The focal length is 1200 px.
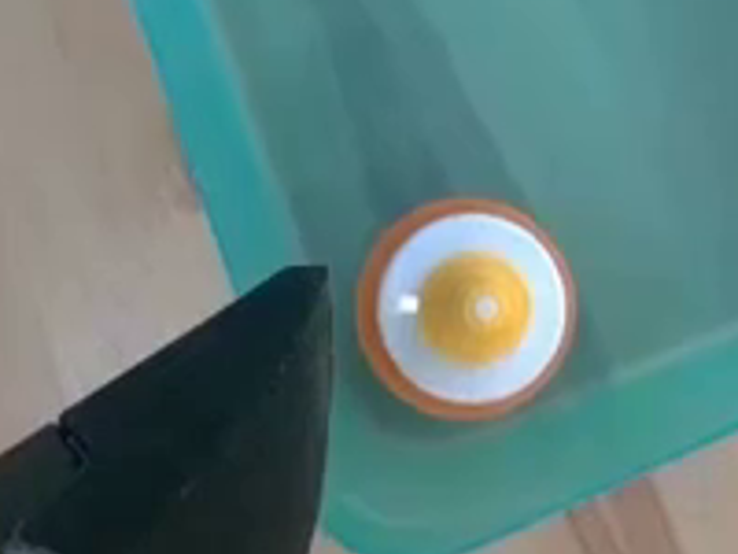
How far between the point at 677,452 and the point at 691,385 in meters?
0.015

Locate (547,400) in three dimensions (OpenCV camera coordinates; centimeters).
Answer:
(4.0, 2.7, 26.5)

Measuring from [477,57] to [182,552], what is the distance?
211mm

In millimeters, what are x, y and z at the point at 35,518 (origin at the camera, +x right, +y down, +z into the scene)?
(-17, 12, 67)

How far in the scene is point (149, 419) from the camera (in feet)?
0.255

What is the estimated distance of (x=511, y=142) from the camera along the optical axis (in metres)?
0.267

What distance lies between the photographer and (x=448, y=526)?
0.870 feet

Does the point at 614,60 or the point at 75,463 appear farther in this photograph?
the point at 614,60

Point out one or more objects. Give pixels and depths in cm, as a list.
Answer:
- orange-capped bottle (463, 312): 16.6 cm

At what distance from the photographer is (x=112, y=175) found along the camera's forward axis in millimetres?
270

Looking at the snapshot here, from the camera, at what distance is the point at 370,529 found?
0.265 meters

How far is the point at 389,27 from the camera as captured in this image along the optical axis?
0.269 meters

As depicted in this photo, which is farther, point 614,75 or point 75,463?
point 614,75

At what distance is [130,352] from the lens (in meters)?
0.269

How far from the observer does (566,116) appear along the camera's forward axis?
0.267 meters

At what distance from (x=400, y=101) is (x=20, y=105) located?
0.274 feet

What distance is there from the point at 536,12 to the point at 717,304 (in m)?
0.077
